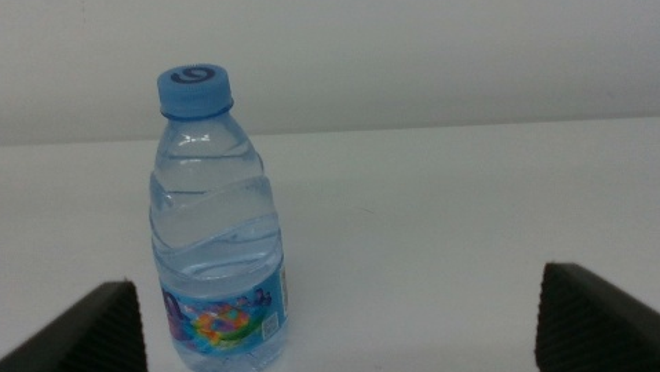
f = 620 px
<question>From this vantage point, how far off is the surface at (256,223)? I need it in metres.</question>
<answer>0.30 m</answer>
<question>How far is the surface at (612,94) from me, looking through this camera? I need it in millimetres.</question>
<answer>644 mm</answer>
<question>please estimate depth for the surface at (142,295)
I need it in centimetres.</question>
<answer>39 cm</answer>
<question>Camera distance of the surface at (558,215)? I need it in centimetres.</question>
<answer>46 cm</answer>
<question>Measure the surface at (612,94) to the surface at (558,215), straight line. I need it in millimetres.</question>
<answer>248 mm</answer>
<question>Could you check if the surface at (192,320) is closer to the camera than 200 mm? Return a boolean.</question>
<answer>false</answer>
